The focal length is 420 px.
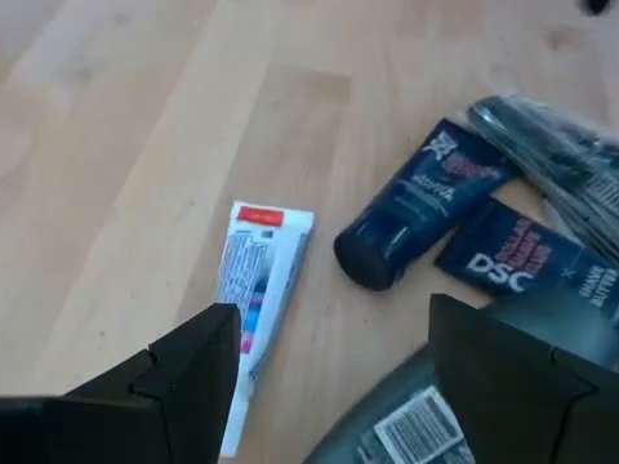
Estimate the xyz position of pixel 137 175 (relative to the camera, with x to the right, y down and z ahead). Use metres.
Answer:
(-0.083, -0.027, 0.197)

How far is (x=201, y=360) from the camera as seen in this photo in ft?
0.24

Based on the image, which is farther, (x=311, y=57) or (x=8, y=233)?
(x=311, y=57)

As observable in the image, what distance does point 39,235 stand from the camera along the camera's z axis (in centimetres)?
18.0

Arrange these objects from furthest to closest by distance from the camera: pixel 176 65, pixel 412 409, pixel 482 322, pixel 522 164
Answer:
pixel 176 65 → pixel 522 164 → pixel 412 409 → pixel 482 322

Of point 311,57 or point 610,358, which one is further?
point 311,57

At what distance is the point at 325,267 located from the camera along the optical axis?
0.587 feet

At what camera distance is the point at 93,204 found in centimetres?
18.9

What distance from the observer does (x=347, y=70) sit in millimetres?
237

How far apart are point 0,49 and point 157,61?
0.09 m

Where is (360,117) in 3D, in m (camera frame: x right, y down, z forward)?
(0.026, -0.060, 0.220)

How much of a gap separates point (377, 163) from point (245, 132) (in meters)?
0.07

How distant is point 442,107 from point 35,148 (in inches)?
8.30

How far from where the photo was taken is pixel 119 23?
24.9 centimetres

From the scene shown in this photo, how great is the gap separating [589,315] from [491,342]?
75 millimetres

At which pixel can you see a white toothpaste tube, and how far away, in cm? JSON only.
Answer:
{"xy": [258, 277], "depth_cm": 16.0}

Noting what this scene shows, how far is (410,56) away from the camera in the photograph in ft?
0.80

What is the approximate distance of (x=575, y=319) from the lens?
0.13 m
